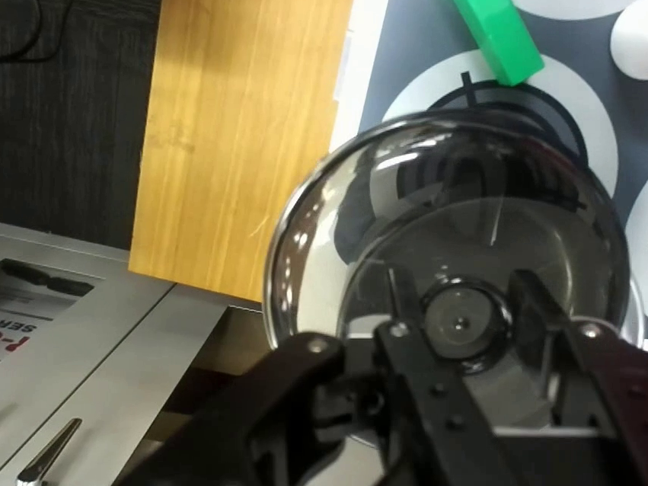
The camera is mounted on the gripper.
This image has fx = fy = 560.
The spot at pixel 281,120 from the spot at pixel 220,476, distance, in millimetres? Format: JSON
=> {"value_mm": 726}
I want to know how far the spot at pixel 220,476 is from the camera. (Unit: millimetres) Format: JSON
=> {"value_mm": 86}
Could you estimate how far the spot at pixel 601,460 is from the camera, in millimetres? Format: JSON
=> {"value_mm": 87}
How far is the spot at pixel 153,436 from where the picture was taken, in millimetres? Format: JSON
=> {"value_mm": 729}
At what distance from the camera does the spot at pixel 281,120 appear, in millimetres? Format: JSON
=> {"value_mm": 781}
